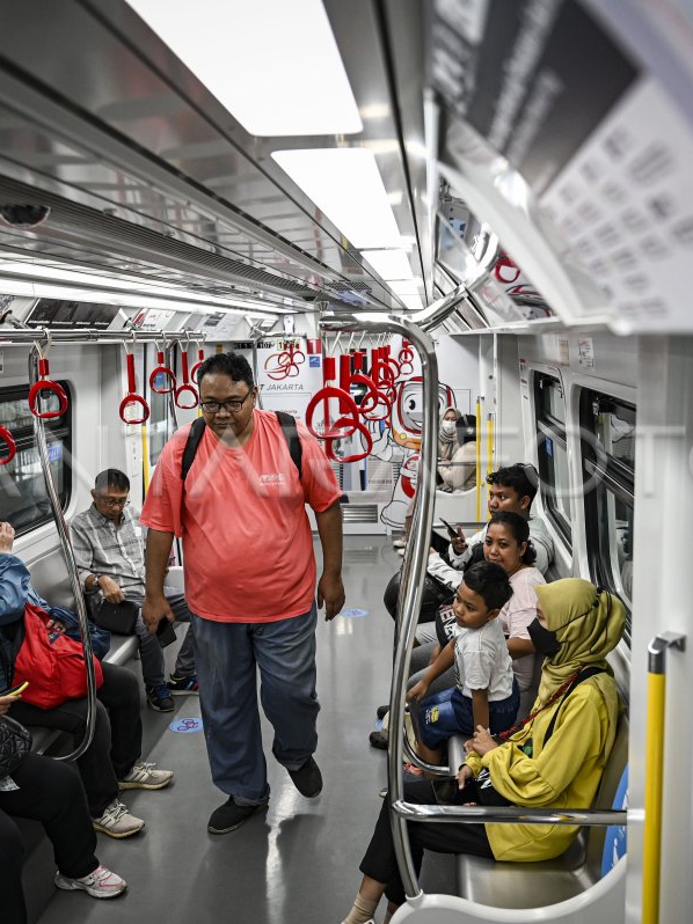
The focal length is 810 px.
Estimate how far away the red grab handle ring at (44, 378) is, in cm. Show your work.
Edge pixels: (35, 342), (59, 419)
Real size ≈ 34.9 cm
Apparent size = sqrt((59 - 35)^2 + (419 - 342)^2) = 81 px
Depth = focal length * real size / apparent size = 810 * 34.9 / 81 = 349.0 cm
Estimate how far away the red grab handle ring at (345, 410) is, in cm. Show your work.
Edge pixels: (304, 416), (358, 416)
Real size ≈ 24.3 cm
Apparent size = 358 - 304 = 54 px
Depth = focal length * real size / apparent size = 810 * 24.3 / 54 = 364.5 cm
